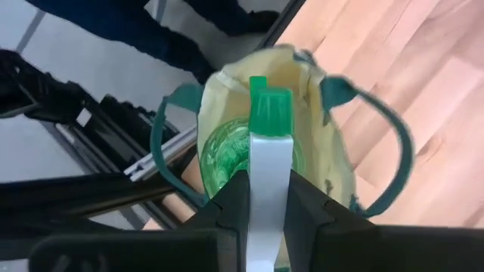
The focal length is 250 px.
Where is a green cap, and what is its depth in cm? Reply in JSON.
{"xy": [271, 119], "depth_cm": 8.3}
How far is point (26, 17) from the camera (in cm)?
174.7
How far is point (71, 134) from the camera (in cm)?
43.9
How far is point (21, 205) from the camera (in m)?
0.169
